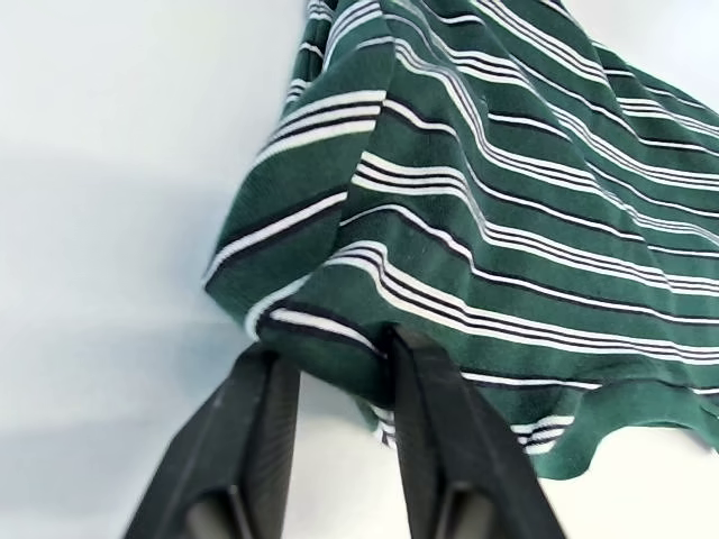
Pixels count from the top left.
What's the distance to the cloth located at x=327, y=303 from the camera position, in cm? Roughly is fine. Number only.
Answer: 8
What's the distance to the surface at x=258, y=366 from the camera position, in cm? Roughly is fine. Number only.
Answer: 7
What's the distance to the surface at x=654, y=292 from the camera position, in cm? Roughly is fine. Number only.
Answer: 18
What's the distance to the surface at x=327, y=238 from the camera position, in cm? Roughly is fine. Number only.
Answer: 9
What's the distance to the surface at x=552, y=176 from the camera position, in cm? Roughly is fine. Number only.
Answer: 16
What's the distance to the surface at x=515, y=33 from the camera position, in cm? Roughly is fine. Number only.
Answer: 17
